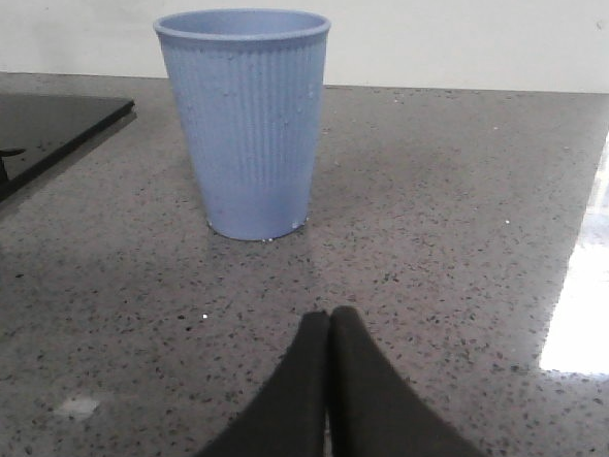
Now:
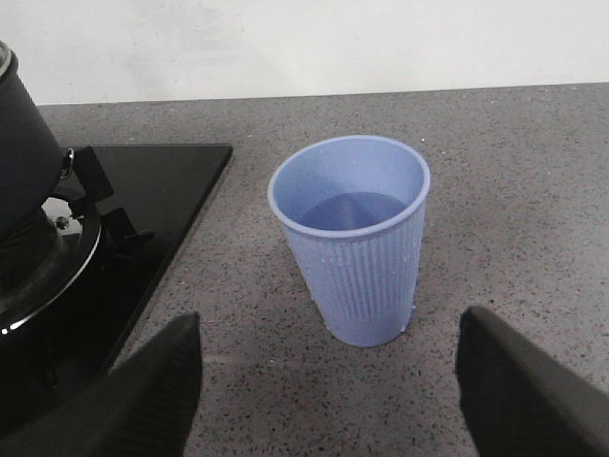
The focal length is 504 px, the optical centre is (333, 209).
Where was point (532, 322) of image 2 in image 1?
[430, 227]
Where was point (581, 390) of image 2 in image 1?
on the gripper
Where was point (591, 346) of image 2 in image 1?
[489, 243]
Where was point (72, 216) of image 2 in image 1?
out of view
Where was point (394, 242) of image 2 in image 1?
[288, 71]
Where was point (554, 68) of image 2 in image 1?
[460, 73]
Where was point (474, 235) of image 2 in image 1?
[378, 170]
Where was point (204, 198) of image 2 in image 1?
[92, 133]
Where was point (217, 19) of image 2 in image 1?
out of view
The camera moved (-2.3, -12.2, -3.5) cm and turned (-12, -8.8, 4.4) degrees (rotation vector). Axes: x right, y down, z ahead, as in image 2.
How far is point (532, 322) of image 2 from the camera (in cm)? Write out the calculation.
Same point in image 1: (430, 227)
Lens distortion: small
Without the rotation = (430, 227) rotated by (12, 8.8, -4.4) degrees = (513, 108)
Disparity in y = 108 − 322 = -214 px
Pixels from centre = 108 − 209 = -101 px
Depth = (focal length × move down − pixels from centre × move ahead) / disparity = (504 × (-12.2) − (-101) × (-3.5)) / (-214) = (-6148.8 − 353.5) / (-214) = -6502.3 / (-214) = 30.4 cm
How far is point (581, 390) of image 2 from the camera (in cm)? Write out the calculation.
Same point in image 1: it moves with the camera, so can't triangulate
Estimated depth ≈ 8.0 cm
